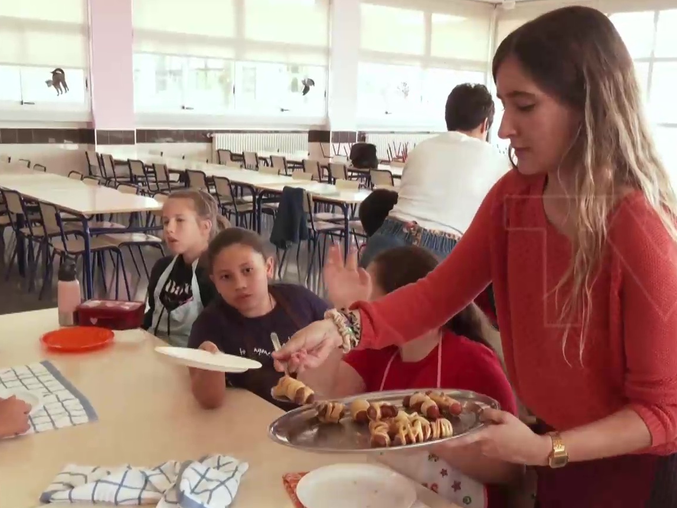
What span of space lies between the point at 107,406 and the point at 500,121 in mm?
1141

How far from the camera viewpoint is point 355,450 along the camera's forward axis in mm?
1062

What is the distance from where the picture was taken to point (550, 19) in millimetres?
1073

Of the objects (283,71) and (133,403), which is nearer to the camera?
(133,403)

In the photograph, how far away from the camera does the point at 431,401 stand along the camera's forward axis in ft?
4.08

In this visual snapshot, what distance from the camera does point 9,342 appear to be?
222 centimetres

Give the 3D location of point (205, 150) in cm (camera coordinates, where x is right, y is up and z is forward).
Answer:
(-190, 149, 1053)

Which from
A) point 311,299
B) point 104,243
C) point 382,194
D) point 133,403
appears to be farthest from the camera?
point 104,243

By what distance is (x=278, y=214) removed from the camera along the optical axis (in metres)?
5.63

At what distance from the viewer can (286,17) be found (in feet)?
36.1

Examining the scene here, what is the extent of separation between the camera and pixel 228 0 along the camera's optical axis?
1041 centimetres

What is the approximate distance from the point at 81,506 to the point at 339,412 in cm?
49

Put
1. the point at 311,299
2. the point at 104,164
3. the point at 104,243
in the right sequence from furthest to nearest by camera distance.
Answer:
the point at 104,164
the point at 104,243
the point at 311,299

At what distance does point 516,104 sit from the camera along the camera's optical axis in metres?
1.11

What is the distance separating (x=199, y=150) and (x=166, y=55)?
1351 millimetres

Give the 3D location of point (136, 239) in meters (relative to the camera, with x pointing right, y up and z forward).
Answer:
(-1.47, 0.11, 5.35)

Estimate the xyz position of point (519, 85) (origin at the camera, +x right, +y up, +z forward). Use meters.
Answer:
(0.27, 0.25, 1.09)

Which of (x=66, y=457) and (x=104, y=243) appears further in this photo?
(x=104, y=243)

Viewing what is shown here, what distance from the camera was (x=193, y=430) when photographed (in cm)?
161

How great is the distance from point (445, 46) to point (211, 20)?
4557 millimetres

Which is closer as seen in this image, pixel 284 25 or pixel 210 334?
pixel 210 334

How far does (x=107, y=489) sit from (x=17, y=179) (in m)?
5.92

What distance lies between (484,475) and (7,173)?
6.80 m
